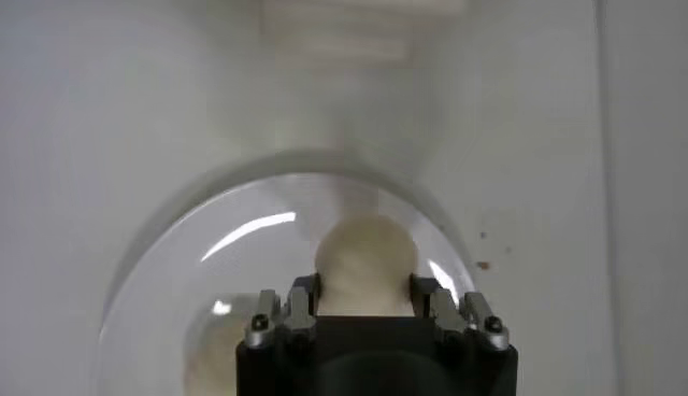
What depth would a depth sensor at the camera report for the point at <166, 371>? Answer: 293 millimeters
Could you check if the point at <607, 290> is closer to the camera than 500 millimeters? Answer: Yep
Could you estimate how far the baozi near <366, 265> is from the camera? Answer: 219 millimeters
Can you tell how far the point at <205, 359> is from the camera? Answer: 302 millimeters
What's the camera's distance to the point at <176, 331>? Answer: 295 millimeters
Using depth, how far is the point at <607, 290> from the baozi near <366, 265>? Answer: 328 millimeters
What's the distance to the point at <292, 156> from the camera position? Answer: 328 millimeters
Find the distance between the point at <514, 228> and the camera. Answer: 372 millimeters
